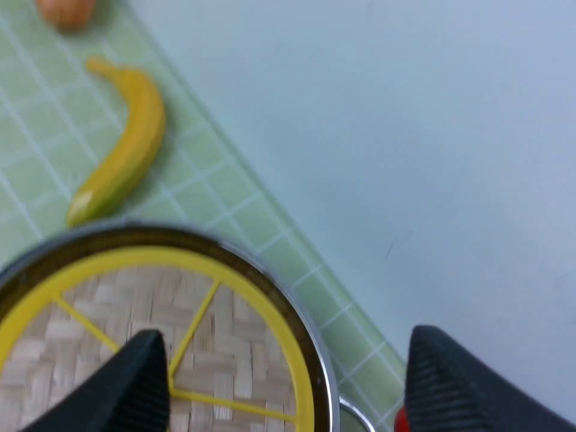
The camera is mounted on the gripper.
Is it the surface at x=566, y=62 or the surface at x=141, y=230 that's farther from the camera? Answer in a sentence.
Of the surface at x=566, y=62 and the surface at x=141, y=230, the one sitting further away is the surface at x=141, y=230.
Let me know the depth of the spot at x=235, y=360. Answer in a sentence.
Looking through the camera, the spot at x=235, y=360 is about 36.8 centimeters away.
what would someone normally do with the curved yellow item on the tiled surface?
It looks like a banana, which is normally peeled and eaten.
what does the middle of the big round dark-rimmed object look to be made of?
Woven strips, like bamboo or wicker
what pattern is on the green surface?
It has a grid of pale lines, like square tiles.
Does the surface at x=47, y=273 sit beyond the 80 centimeters mark from the camera? True or false?
False
